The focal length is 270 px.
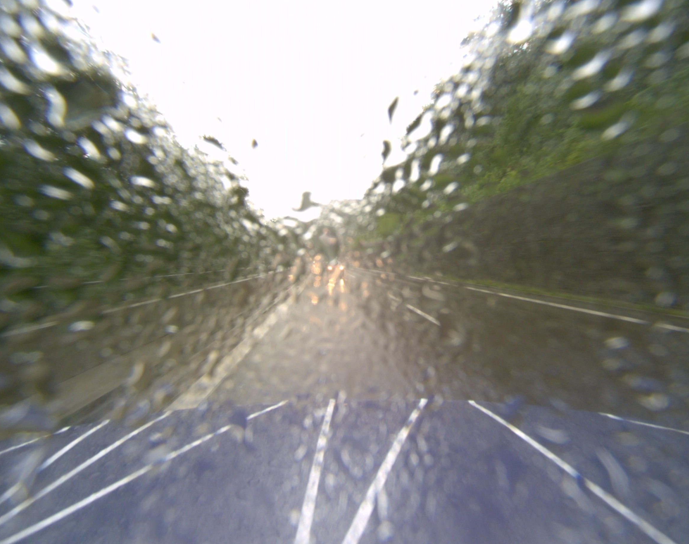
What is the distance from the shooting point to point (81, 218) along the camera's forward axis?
15.5m

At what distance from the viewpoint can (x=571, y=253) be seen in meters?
9.72

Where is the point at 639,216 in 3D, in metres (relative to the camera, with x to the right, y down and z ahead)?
(8.24, -1.55, 7.92)

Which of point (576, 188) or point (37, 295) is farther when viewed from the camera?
point (576, 188)

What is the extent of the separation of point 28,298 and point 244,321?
191 inches

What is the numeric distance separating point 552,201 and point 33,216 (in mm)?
25170

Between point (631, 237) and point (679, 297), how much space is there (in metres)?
2.13

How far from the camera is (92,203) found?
1528 cm

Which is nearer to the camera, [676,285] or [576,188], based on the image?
[676,285]

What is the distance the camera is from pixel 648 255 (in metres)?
7.44

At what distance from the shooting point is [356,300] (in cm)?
968

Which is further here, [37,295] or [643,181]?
[643,181]

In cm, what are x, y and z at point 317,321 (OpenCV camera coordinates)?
(-73, 128, 708)

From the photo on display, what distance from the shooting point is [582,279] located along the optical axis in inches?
355

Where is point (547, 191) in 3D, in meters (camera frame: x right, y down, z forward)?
(8.64, -3.44, 11.87)

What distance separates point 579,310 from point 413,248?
19992 millimetres

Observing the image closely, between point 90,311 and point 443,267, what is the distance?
61.4 ft

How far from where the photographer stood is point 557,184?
37.8 ft

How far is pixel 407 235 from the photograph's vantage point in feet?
101

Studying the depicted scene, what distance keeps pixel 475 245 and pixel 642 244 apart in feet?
28.4

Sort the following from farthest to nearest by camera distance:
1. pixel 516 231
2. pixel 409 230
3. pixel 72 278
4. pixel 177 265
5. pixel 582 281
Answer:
pixel 409 230
pixel 177 265
pixel 516 231
pixel 582 281
pixel 72 278

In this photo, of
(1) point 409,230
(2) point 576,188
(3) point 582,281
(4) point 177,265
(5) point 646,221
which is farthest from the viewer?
(1) point 409,230

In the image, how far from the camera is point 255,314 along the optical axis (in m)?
8.41
